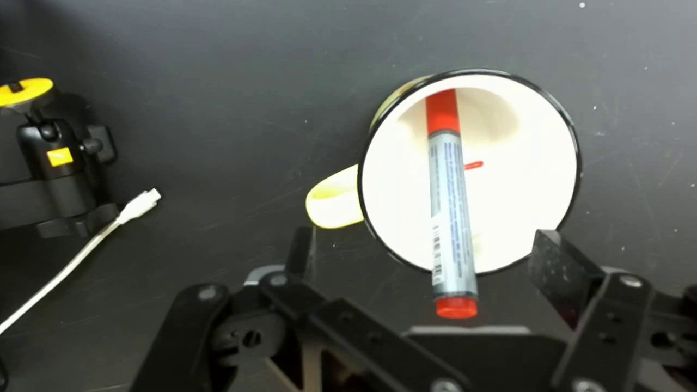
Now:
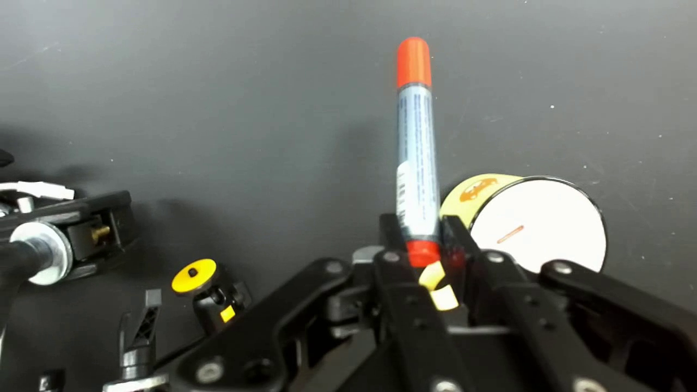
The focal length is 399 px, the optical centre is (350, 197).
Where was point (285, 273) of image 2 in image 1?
[163, 134]
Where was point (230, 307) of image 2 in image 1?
[66, 149]
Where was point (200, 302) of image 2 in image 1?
[25, 132]
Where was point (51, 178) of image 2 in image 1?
out of view
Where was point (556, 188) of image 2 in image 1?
[527, 100]
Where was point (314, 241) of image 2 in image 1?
[207, 103]
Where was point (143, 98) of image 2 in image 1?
out of view
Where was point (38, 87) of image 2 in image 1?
out of view
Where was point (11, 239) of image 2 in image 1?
out of view
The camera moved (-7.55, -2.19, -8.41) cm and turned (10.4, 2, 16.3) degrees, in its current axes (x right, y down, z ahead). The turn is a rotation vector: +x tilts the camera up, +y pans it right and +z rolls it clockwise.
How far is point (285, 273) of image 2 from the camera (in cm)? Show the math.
Match in image 1: (163, 134)
Lens distortion: small
With the camera's turn undone = (163, 134) rotated by (-10.4, -2, -16.3) degrees = (146, 263)
Shift in x = 146 - 285 = -139 px
Pixels from centre = 146 - 350 = -204 px
Depth = (focal length × move right - pixels from centre × move ahead) / shift = (399 × (-7.55) - (-204) × (-8.41)) / (-139) = (-3012.45 - 1715.64) / (-139) = -4728.09 / (-139) = 34.0 cm
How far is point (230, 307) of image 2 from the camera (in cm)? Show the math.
Match in image 1: (66, 149)
Lens distortion: small
With the camera's turn undone = (66, 149) rotated by (-10.4, -2, -16.3) degrees = (49, 307)
Shift in x = 49 - 230 = -181 px
Pixels from centre = 49 - 350 = -301 px
Depth = (focal length × move right - pixels from centre × move ahead) / shift = (399 × (-7.55) - (-301) × (-8.41)) / (-181) = (-3012.45 - 2531.41) / (-181) = -5543.86 / (-181) = 30.6 cm
